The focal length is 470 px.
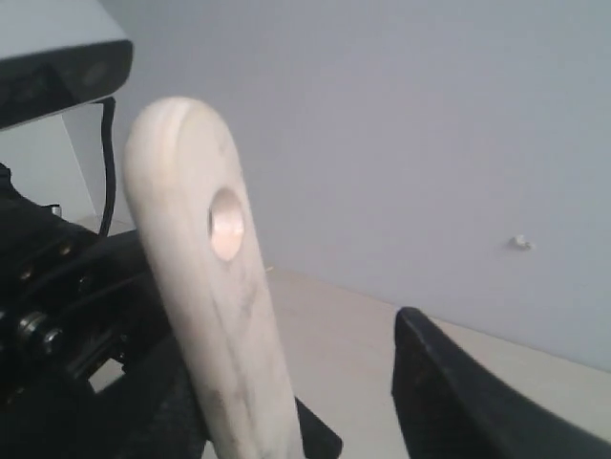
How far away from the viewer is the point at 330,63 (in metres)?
0.593

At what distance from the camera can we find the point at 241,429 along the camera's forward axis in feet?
0.280

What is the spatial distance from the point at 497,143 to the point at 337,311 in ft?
1.117

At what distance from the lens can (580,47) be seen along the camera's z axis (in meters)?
0.383

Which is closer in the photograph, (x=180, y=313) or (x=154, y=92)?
(x=180, y=313)

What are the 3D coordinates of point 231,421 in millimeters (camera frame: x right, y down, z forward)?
(-13, 37, 84)

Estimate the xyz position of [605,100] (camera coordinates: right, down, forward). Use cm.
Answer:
(24.4, -9.0, 38.5)

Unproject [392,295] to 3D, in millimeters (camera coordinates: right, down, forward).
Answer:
(125, 118, 668)

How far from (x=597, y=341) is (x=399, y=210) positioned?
0.820 feet

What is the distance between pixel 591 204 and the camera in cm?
42.5

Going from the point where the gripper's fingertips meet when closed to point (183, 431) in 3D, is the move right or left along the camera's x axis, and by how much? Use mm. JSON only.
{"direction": "left", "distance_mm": 22}

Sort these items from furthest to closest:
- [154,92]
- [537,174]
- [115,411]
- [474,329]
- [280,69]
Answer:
[154,92], [280,69], [474,329], [537,174], [115,411]

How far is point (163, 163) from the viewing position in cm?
6.5

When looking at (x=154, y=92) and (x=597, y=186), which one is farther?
(x=154, y=92)

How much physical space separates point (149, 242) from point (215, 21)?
75.7cm

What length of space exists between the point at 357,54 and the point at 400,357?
1.628 ft

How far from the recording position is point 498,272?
524mm

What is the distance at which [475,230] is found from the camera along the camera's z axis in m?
0.528

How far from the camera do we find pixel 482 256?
53.3 cm

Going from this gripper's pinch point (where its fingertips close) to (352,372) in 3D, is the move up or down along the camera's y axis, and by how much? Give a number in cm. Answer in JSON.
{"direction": "down", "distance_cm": 15.5}

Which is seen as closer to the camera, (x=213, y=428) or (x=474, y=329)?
(x=213, y=428)

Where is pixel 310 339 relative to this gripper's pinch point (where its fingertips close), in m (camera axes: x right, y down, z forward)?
(0.009, 0.141, 0.514)

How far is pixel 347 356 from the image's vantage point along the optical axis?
1.905ft

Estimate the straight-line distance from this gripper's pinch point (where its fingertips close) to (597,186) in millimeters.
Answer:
395

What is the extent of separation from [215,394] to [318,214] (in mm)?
651

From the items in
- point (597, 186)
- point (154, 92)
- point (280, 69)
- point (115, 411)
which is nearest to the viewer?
point (115, 411)

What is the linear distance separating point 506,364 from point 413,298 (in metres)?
0.154
